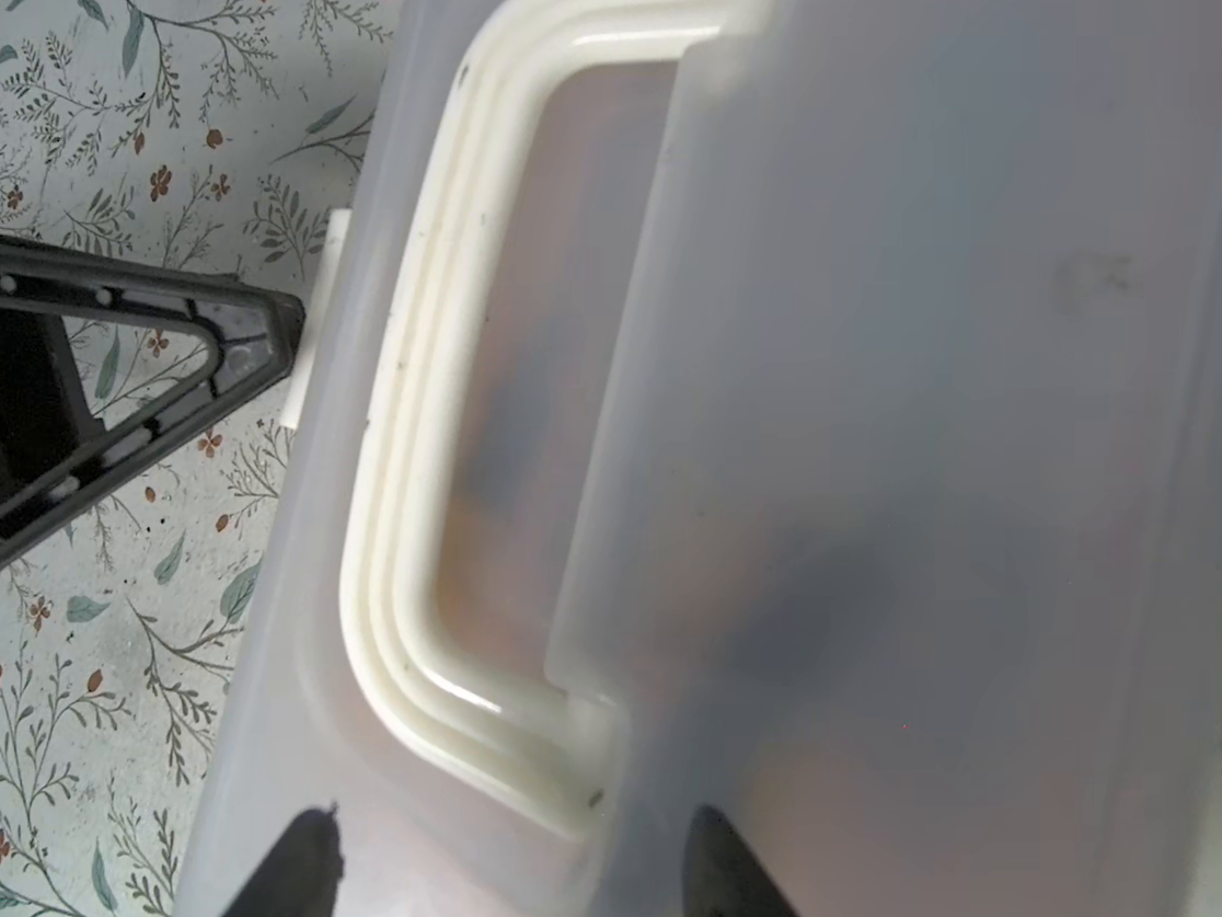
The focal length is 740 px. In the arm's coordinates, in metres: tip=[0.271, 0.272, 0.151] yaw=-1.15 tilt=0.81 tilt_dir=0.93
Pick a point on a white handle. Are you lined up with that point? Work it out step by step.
White handle: pixel (619, 7)
Spot straight below the gripper: (722, 713)
Error right in the picture ≈ 0.019 m (measured parallel to the ground, though from here the point appears left of the landing spot)
Error up in the picture ≈ 0.113 m
Picture right, in the arm's axes = (cos(yaw), sin(yaw)) = (cos(-1.15), sin(-1.15)) = (0.408, -0.913)
Picture up, in the arm's axes = (-sin(yaw), cos(yaw)) = (0.913, 0.408)
Move = error right * picture right + error up * picture up = 0.019 * (0.408, -0.913) + 0.113 * (0.913, 0.408) = (0.111, 0.029) m
Goal = tip + move = (0.271, 0.272) + (0.111, 0.029) = (0.382, 0.301) m
Distance to move = sqrt(0.111^2 + 0.029^2) = 0.115 m
Lined up (within 0.02 m)? 0.115 >= 0.02, so no
